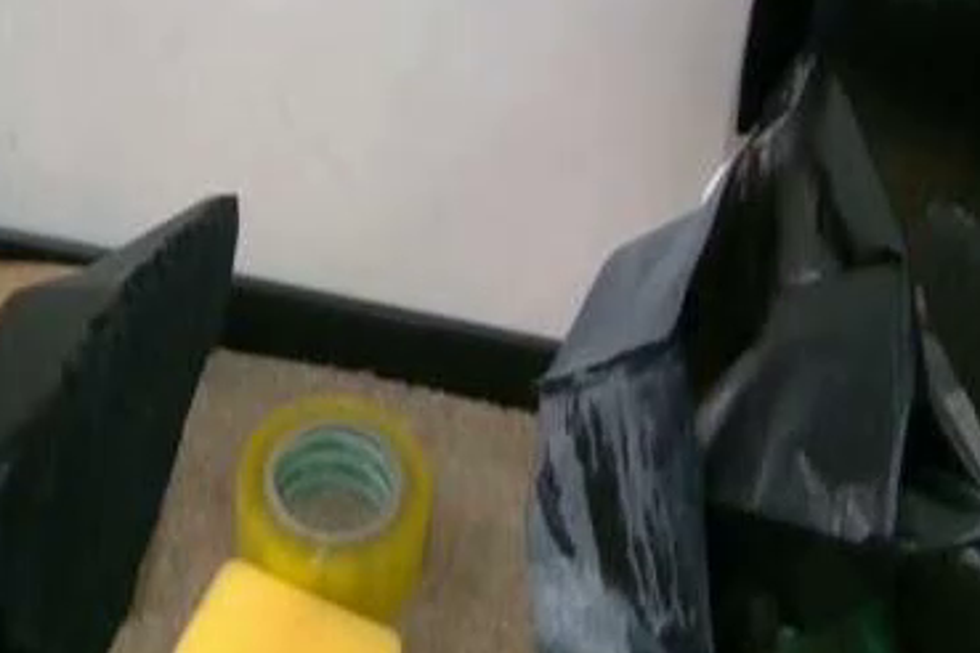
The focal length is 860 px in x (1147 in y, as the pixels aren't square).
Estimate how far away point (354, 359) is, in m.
0.668
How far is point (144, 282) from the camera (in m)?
0.098
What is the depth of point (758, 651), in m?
0.249
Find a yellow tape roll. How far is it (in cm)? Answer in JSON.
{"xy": [333, 476], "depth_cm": 57.7}
